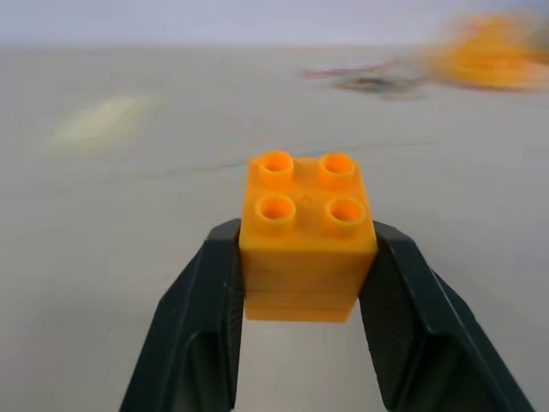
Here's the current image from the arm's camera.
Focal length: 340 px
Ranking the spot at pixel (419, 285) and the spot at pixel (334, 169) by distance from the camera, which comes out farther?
The spot at pixel (334, 169).
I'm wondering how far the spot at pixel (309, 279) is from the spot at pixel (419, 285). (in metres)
0.028 metres.
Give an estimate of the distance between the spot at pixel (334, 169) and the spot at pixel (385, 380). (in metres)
0.053 metres.
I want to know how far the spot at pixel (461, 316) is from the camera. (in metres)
0.062 metres.
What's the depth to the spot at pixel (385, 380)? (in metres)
0.070 metres.
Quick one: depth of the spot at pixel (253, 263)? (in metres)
0.081 metres.
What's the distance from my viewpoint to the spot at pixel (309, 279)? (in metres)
0.084 metres.
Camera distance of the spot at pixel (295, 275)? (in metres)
0.083 metres.
